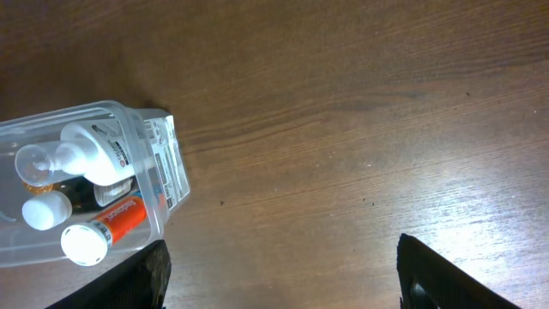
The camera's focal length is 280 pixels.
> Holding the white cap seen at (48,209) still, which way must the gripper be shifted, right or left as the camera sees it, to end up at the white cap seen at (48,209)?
Left.
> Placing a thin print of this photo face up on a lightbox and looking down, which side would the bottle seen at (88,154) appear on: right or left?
Left.
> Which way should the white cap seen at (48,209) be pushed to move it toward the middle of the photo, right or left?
Right.
